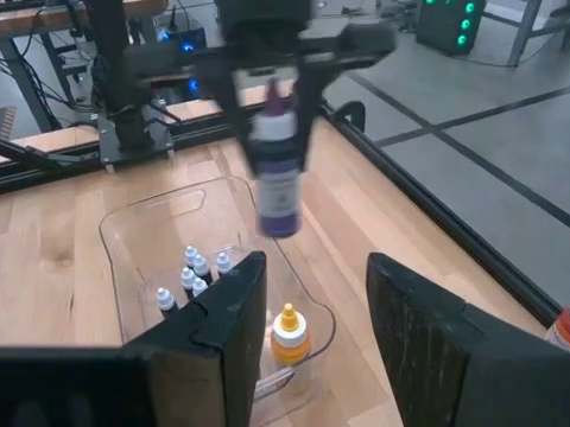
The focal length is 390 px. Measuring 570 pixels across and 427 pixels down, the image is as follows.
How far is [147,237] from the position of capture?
54.7 centimetres

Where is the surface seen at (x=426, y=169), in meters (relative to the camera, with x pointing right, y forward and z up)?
(0.782, 2.119, 0.245)

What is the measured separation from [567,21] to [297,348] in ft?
14.285

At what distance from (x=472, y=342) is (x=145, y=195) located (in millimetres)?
616

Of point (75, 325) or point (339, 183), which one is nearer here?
point (75, 325)

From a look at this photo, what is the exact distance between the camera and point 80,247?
1.763 ft

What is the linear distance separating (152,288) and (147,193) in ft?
0.660

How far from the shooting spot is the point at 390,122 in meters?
2.528

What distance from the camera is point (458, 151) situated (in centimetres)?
223.7

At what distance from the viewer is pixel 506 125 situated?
2.439m

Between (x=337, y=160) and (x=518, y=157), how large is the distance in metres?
1.948

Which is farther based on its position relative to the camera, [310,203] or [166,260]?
[310,203]

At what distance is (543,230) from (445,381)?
2016 mm

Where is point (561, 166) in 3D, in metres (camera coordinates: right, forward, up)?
(1.501, 2.079, 0.255)

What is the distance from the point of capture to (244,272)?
0.089 meters

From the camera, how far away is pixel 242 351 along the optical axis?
0.067 meters

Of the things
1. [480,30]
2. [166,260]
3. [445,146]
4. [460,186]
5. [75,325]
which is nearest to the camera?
[75,325]

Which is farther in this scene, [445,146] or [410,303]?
[445,146]

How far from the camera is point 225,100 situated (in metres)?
0.270

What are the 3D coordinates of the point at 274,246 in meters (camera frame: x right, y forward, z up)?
(-0.014, 0.527, -0.045)

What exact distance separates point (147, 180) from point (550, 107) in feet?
9.434

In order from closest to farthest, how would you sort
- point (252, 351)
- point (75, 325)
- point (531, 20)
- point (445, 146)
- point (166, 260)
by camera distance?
point (252, 351) < point (75, 325) < point (166, 260) < point (445, 146) < point (531, 20)

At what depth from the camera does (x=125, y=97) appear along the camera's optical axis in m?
0.612
